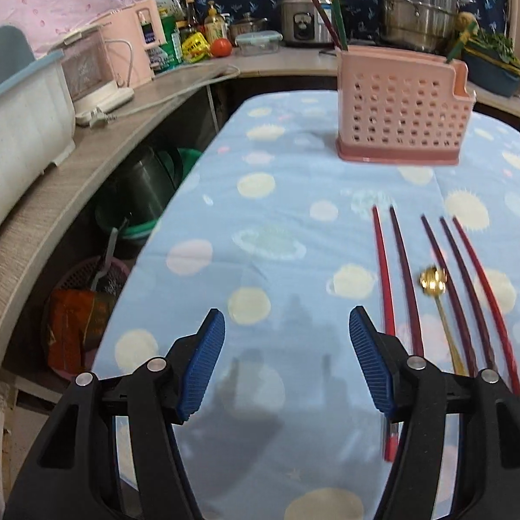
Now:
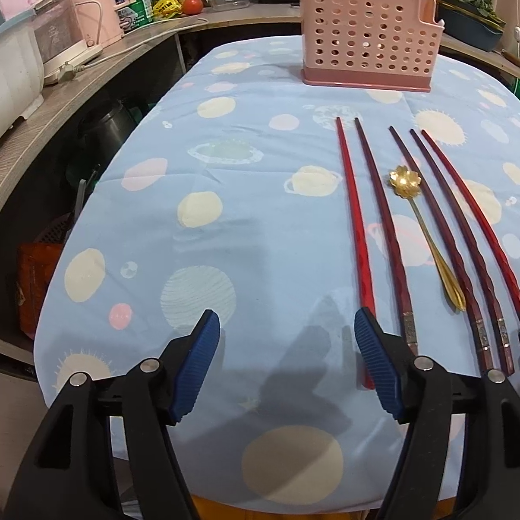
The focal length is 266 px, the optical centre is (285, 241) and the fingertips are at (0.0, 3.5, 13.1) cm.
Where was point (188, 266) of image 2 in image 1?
[242, 361]
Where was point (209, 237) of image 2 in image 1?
[260, 335]
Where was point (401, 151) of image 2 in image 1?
[430, 243]
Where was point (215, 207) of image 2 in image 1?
[264, 305]
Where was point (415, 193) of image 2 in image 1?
[441, 291]
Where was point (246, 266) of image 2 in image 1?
[295, 365]
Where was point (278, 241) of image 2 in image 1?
[323, 343]
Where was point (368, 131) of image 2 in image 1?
[402, 221]
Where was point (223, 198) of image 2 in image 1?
[270, 296]
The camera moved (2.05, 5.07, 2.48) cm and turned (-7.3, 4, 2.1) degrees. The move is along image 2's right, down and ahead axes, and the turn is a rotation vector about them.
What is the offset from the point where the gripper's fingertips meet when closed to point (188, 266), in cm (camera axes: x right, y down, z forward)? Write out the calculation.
Same point in image 1: (242, 361)
Lens distortion: too large to triangulate
Depth ≈ 16.5 cm
Right of the camera ≈ -6.4 cm
Down from the camera ≈ 1.6 cm
Offset = (right, down, depth) - fingertips = (-6.4, 1.6, 16.5) - (0.0, 3.5, 13.1) = (-6.4, -1.9, 3.4) cm
Would closing now pinch that exact spot? no
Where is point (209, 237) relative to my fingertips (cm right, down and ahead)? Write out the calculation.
Same point in image 1: (260, 335)
Lens distortion: too large to triangulate
Depth ≈ 17.7 cm
Right of the camera = (x - centre x) × depth / focal length = (209 - 285) × 17.7 / 266 = -5.1 cm
Down from the camera = (y - centre y) × depth / focal length = (237 - 241) × 17.7 / 266 = -0.3 cm
Offset = (right, down, depth) - fingertips = (-5.1, -0.3, 17.7) - (0.0, 3.5, 13.1) = (-5.1, -3.8, 4.6) cm
Would closing now pinch that exact spot? no
